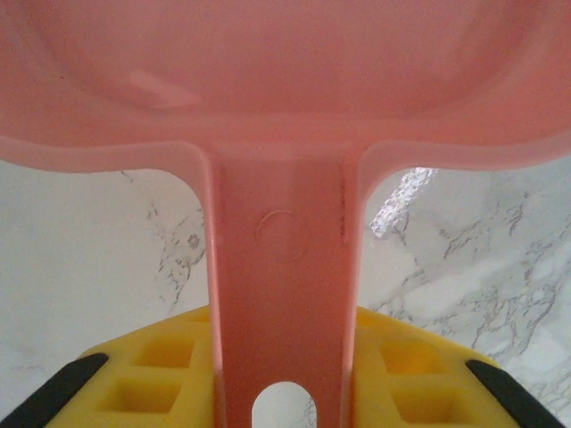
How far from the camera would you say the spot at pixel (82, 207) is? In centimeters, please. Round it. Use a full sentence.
The spot at pixel (82, 207) has a depth from the camera of 12 cm.
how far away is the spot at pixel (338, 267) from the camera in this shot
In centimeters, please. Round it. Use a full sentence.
The camera sees the spot at pixel (338, 267) at a depth of 6 cm.
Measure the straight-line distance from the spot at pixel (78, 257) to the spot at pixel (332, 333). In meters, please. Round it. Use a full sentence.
A string stretched from the spot at pixel (78, 257) to the spot at pixel (332, 333) would measure 0.10 m.
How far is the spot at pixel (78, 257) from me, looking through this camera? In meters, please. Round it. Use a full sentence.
From the viewpoint of this photo, the spot at pixel (78, 257) is 0.13 m away.
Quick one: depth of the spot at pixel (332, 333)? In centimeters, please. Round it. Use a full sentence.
The camera sees the spot at pixel (332, 333) at a depth of 6 cm.
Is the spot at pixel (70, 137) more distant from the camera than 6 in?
No
